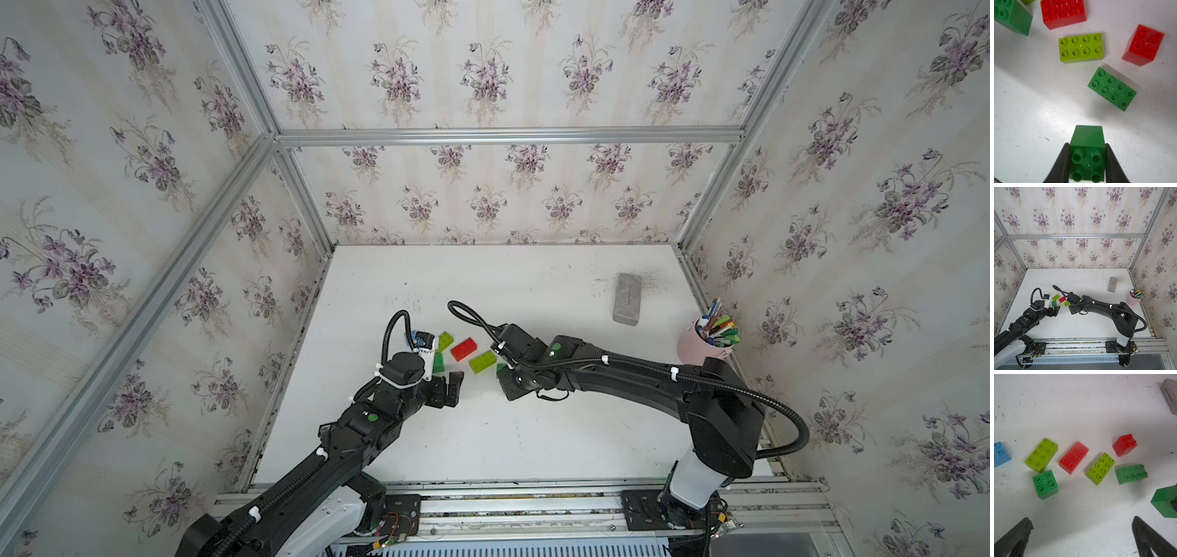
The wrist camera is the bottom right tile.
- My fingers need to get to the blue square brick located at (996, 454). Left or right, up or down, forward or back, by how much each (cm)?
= 15.1 left; 2.0 up; 10.7 forward
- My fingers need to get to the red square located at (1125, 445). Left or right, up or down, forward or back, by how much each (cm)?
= 9.5 right; 1.9 up; 15.9 forward
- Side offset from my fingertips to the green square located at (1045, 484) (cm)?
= 5.7 left
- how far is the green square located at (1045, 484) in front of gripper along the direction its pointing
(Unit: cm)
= 6.7
